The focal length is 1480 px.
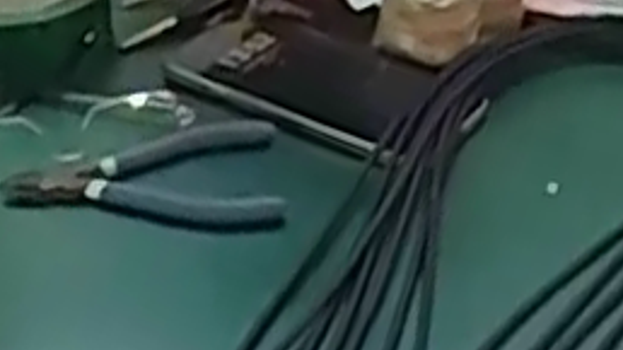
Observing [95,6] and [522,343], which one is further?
[95,6]

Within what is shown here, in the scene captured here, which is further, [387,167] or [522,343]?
[387,167]

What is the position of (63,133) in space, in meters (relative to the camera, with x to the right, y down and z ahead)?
(-0.117, -0.020, 0.705)

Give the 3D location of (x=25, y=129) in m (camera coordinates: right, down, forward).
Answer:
(-0.131, -0.021, 0.683)

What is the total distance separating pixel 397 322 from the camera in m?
0.616

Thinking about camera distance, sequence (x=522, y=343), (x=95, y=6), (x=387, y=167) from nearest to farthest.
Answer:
(x=522, y=343)
(x=387, y=167)
(x=95, y=6)

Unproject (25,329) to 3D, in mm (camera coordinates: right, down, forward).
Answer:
(-125, 67, 662)

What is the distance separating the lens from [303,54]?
79.0 cm

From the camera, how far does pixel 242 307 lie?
0.657 metres

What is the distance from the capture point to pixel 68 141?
0.700 metres

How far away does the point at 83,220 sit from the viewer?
66.8 cm

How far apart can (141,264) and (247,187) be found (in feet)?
0.196

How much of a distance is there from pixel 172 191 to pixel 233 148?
0.051m

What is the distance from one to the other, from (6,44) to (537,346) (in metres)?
0.306

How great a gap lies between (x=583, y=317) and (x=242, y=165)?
178mm

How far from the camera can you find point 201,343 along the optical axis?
65.8 centimetres

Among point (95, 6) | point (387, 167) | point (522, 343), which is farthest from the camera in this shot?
point (95, 6)

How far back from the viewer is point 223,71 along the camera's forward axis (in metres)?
0.757

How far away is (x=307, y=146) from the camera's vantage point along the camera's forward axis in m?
0.716

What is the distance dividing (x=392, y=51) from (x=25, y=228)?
22.4cm

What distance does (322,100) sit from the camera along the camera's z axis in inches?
30.88

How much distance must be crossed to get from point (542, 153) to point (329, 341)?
0.600 ft
